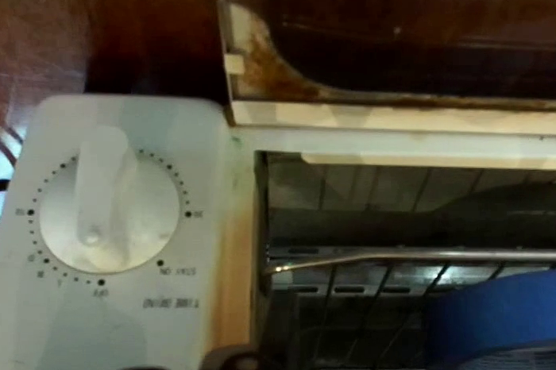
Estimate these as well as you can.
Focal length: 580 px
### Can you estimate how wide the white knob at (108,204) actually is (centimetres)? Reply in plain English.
In reality, the white knob at (108,204) is 4.0 centimetres wide.

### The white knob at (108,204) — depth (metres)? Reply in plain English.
The depth of the white knob at (108,204) is 0.156 metres.

